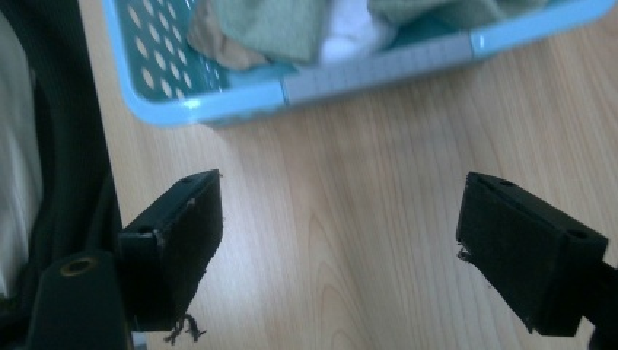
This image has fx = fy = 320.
From the viewpoint of this photo, the basket at x=241, y=98 is 13.0 cm away.
In the depth comparison of pixel x=185, y=277 and pixel x=267, y=47, the closer one is pixel x=185, y=277.
Measured from the camera, pixel x=48, y=255 is 23.8 cm away.
Along the camera's viewing axis, pixel x=124, y=126 is 21.4 cm out.
Relative to the camera, pixel x=459, y=267 sits at a depth of 20.6 cm.
The depth of pixel x=556, y=235 is 6.4 cm.
Judging by eye, pixel x=153, y=295 is 6.6 cm from the camera.
